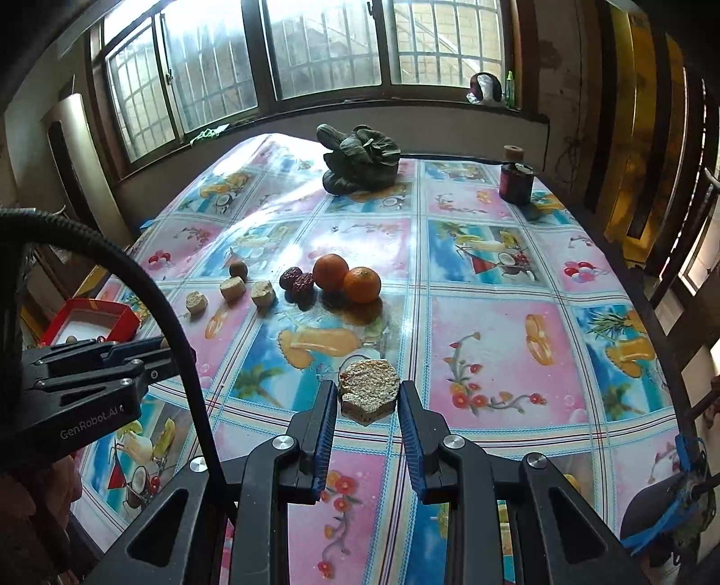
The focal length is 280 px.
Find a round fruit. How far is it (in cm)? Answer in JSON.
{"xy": [361, 283], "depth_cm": 23.6}
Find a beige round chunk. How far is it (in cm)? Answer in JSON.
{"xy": [233, 287], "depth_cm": 27.0}
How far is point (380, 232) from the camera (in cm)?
33.1
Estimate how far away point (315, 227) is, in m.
0.36
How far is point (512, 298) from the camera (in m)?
0.24
